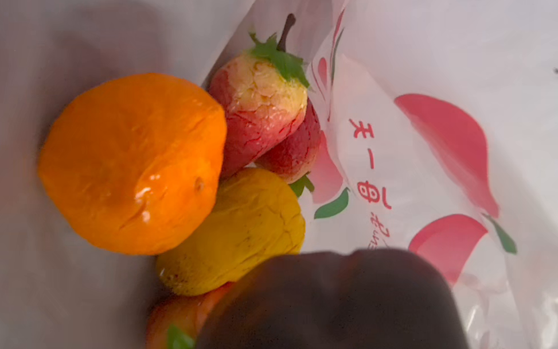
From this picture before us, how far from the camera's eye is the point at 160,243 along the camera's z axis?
0.467 ft

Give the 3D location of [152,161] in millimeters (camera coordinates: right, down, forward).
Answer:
(-37, -4, 124)

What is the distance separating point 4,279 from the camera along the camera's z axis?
137 mm

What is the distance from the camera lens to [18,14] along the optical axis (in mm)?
106

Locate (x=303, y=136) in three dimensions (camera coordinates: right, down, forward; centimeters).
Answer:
(1.8, -2.4, 25.7)

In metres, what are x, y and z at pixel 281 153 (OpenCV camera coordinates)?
(0.003, -0.013, 0.251)

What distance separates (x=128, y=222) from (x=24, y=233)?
0.121 ft

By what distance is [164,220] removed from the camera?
13.6cm

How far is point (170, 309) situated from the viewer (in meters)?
0.221

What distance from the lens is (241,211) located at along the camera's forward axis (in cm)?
21.8

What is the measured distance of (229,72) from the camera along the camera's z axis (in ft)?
0.637

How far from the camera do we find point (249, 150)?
0.668 feet

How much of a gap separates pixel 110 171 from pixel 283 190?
0.122m

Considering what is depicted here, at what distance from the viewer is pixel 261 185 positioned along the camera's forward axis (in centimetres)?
22.6
